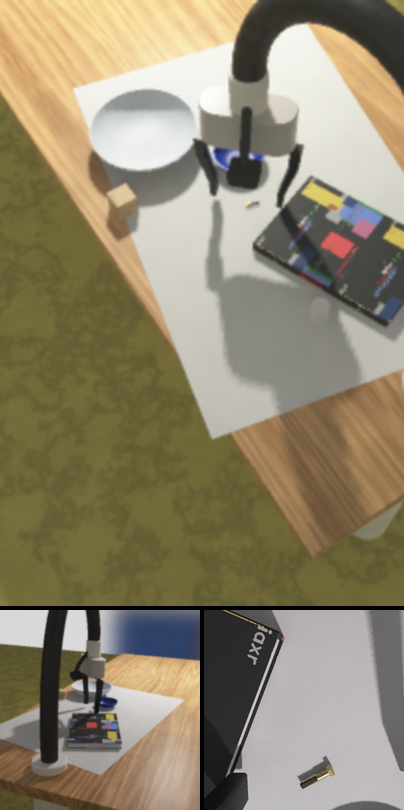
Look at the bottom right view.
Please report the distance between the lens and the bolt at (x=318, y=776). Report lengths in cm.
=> Approximately 13.1 centimeters
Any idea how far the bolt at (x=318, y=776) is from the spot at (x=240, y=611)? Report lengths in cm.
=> Approximately 10.2 centimeters
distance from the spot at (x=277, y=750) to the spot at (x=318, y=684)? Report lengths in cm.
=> Approximately 4.6 centimeters
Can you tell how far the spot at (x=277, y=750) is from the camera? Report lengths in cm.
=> Approximately 13.6 centimeters
